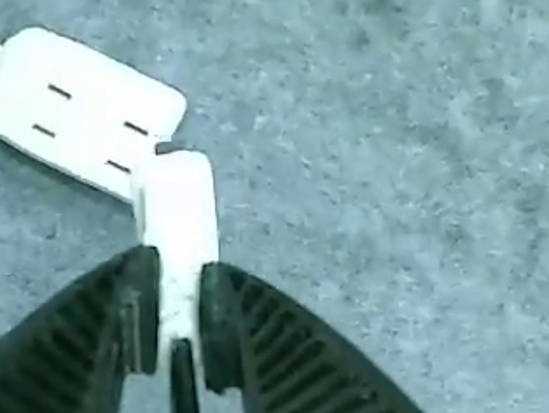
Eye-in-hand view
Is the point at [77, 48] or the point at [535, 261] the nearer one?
Of the point at [535, 261] and the point at [77, 48], the one nearer the lens is the point at [77, 48].
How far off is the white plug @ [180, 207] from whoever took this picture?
Relative to the camera, the white plug @ [180, 207] sits at a depth of 14.2 centimeters.
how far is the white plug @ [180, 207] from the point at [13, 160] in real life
The distance of the point at [13, 160] from the white plug @ [180, 207] is about 10.3 centimeters.
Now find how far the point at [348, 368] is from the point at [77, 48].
The Euclidean distance from the point at [77, 48] to the point at [348, 368] measures 12.4 centimeters.
